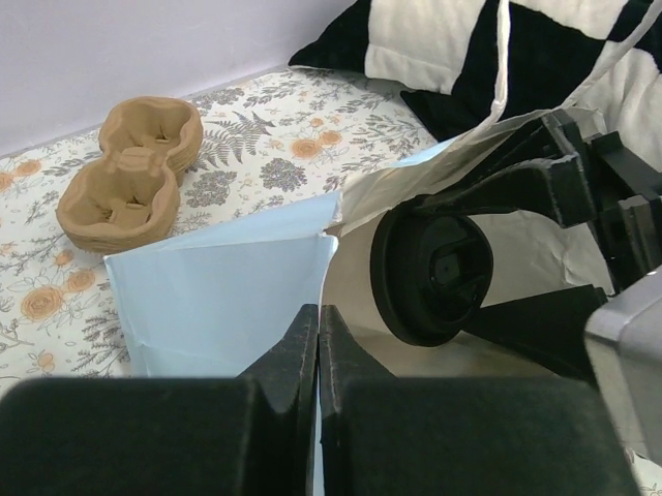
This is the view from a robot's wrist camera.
the camera and the surface at (605, 93) more than 10 inches apart?
(a) No
(b) Yes
b

Which one is more distant from the lens: the surface at (187, 140) or the surface at (549, 343)?
(a) the surface at (549, 343)
(b) the surface at (187, 140)
b

Let me know the depth of the surface at (456, 176).
(a) 15.8 inches
(b) 27.3 inches
(c) 9.1 inches
c

